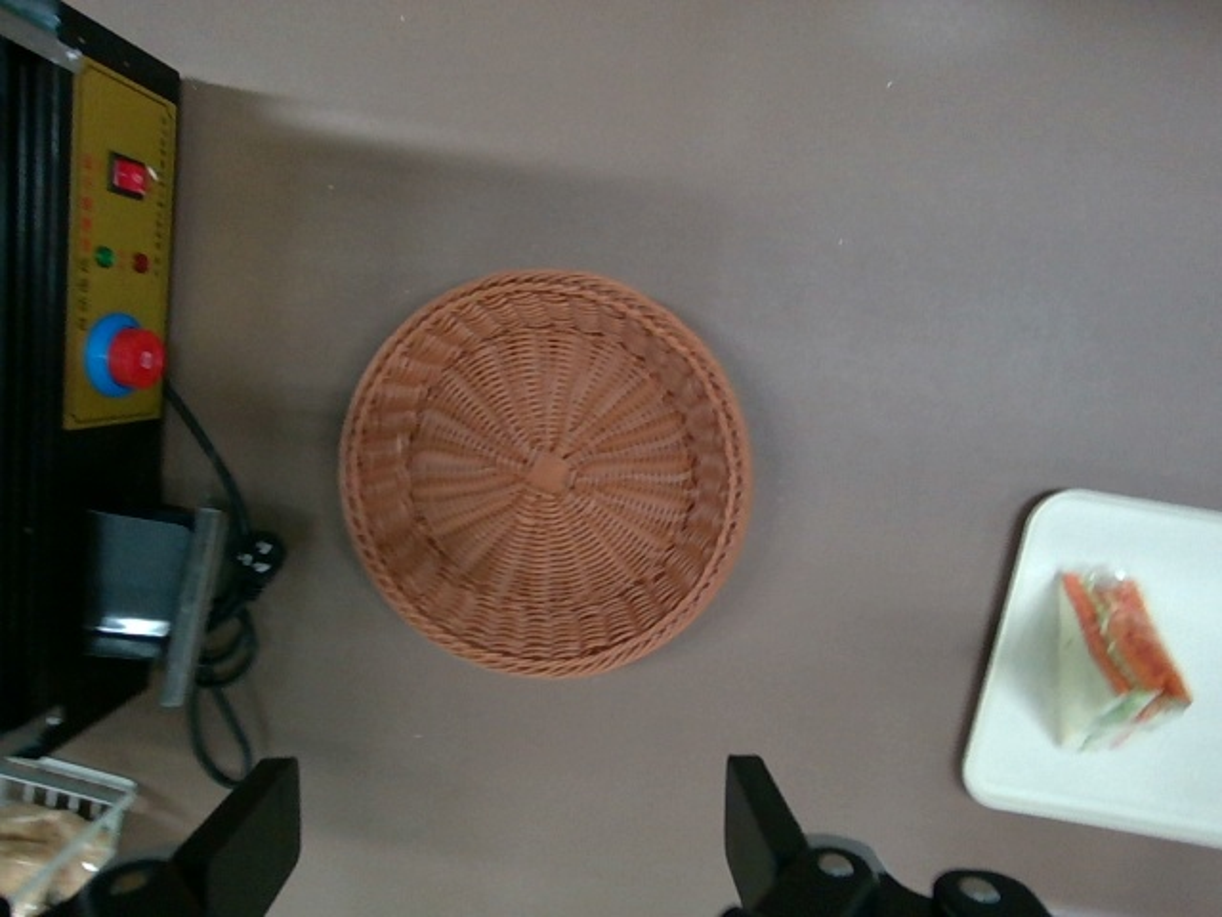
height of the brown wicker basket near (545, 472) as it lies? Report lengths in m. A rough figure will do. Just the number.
0.06
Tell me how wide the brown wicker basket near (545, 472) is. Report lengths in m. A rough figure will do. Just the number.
0.29
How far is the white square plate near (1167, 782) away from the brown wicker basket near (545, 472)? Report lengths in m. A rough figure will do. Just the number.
0.55
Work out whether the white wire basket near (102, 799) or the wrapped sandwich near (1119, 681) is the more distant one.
white wire basket
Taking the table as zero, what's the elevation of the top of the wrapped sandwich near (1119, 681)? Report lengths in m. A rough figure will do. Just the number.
0.10
